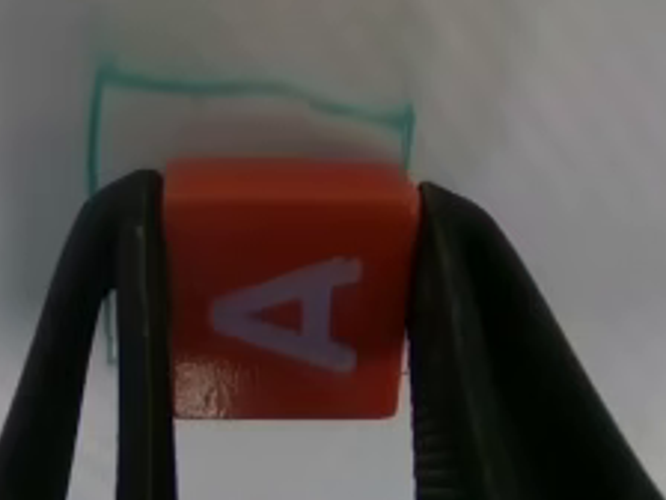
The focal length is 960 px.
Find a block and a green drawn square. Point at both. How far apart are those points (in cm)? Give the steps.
Block: at (286, 299), depth ≈ 11.4 cm
Green drawn square: at (260, 87), depth ≈ 12.0 cm
Difference across the image ≈ 2.6 cm
Depth difference = 12.0 - 11.4 = 0.6 cm
Total distance = √(difference across the image² + depth difference²) = √(2.6² + 0.6²) = 2.7 cm
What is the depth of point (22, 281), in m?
0.130
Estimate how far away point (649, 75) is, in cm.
12.0
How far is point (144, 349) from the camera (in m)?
0.096
